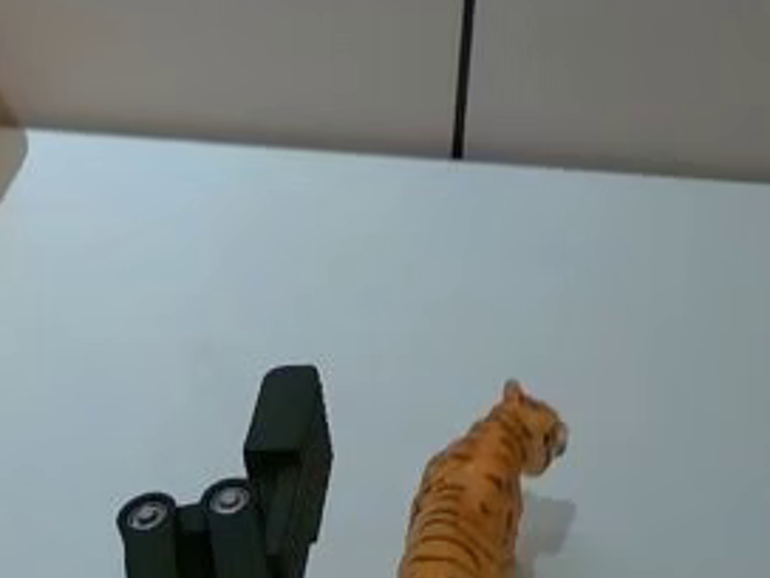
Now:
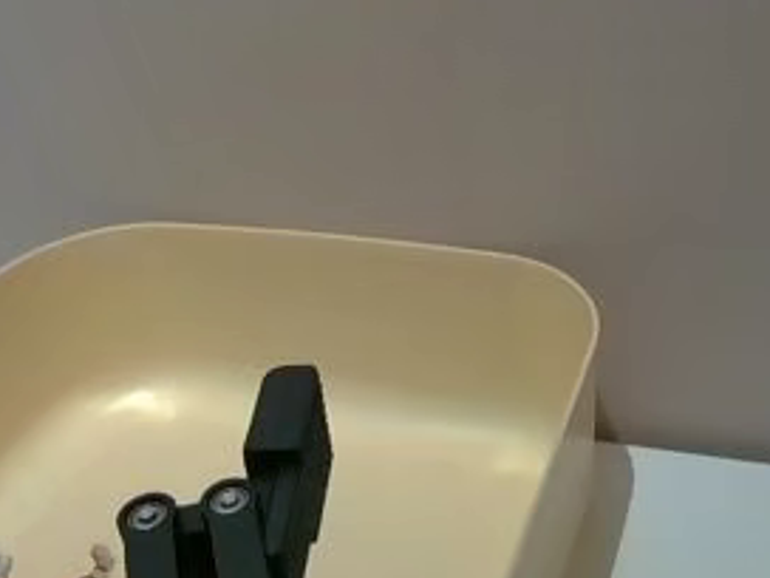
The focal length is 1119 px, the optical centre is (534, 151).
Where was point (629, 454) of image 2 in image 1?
[27, 139]
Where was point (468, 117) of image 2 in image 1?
out of view
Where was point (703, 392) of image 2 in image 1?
[99, 69]
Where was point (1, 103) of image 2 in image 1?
out of view
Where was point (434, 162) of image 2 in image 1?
out of view
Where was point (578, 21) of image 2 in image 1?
out of view
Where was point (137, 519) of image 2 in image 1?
on the gripper
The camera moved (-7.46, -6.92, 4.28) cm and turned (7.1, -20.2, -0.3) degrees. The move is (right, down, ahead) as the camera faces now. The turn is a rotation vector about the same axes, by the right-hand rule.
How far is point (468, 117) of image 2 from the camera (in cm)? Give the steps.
In image 1: out of view, so can't triangulate
Estimated depth ≈ 40.1 cm
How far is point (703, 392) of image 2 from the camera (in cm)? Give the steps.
In image 1: (99, 69)
Lens distortion: small
Without the rotation = (99, 69) rotated by (-7.1, 20.2, 0.3) degrees = (514, 209)
Parallax in x = 514 - 703 = -189 px
Pixels from centre = 514 - 534 = -20 px
Depth = (focal length * move right - pixels from centre * move ahead) / parallax = (1119 * (-7.46) - (-20) * 4.28) / (-189) = (-8347.74 - (-85.6)) / (-189) = -8262.14 / (-189) = 43.7 cm
